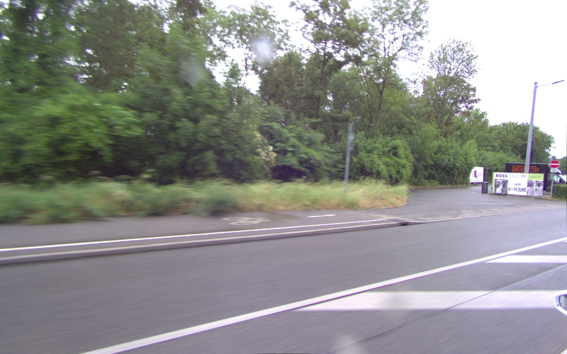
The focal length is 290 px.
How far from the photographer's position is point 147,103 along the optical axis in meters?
11.9

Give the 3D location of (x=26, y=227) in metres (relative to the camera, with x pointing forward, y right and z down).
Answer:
(6.29, -5.61, 1.00)

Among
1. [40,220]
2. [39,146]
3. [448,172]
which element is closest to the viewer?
[40,220]

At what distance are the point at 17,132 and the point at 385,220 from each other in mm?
12331

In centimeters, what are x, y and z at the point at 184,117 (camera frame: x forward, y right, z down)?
(1104, -385, -226)

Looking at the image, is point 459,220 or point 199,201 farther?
point 459,220

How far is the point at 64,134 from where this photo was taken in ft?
33.0

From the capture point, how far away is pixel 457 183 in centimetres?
3945

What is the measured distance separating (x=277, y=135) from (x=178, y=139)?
7355 millimetres

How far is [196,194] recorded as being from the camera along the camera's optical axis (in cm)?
902

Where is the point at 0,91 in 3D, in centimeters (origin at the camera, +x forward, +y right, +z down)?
(1019, -1001, -298)

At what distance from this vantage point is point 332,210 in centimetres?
1079

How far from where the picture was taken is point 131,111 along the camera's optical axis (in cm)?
1184

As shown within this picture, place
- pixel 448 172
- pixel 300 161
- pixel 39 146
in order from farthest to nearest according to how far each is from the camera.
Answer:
pixel 448 172 → pixel 300 161 → pixel 39 146

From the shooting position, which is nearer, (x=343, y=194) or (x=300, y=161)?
(x=343, y=194)

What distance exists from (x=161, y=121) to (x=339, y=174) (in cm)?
1536

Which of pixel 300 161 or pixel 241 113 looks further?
pixel 300 161

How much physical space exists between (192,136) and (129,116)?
7.86 feet

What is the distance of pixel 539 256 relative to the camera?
19.3ft

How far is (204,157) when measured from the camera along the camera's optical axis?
38.0 ft

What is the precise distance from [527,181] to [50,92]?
104 ft

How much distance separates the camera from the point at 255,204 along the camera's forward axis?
10.2 metres

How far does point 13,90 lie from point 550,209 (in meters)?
25.6
